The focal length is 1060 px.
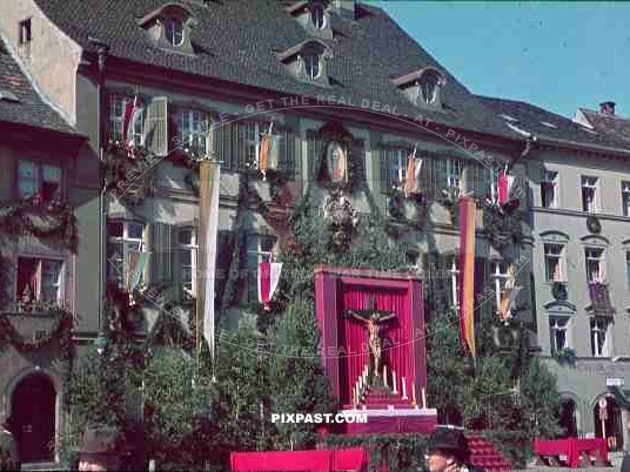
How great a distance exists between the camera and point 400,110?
29.8 meters

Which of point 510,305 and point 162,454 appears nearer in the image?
point 162,454

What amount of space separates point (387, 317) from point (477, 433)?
3718 millimetres

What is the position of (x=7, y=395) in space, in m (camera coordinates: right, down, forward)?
(-6.13, 3.17, 21.17)

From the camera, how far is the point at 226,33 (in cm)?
2810

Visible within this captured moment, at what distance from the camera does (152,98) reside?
2470cm

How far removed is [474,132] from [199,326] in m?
12.1

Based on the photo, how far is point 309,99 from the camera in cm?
2766

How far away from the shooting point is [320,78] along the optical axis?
94.0 ft

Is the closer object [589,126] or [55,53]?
[55,53]

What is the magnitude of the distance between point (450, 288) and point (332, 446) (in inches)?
298

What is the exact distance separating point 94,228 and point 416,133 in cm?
1071

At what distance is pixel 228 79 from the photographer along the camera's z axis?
26.1 m

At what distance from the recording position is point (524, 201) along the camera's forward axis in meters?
32.8

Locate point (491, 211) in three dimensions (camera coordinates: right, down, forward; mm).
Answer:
(5215, -710, 31389)

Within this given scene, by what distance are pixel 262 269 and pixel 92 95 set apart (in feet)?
18.7

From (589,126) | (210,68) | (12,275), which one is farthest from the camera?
(589,126)

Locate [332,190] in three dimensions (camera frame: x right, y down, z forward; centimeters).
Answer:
(44, -118, 2769)

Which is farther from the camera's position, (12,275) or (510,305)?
(510,305)

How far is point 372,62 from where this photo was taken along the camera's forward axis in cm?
3142

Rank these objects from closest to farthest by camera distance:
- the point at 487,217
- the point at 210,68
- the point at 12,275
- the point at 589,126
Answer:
the point at 12,275 → the point at 210,68 → the point at 487,217 → the point at 589,126

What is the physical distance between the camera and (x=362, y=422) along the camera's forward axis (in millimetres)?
25382

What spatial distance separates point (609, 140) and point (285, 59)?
1309 centimetres
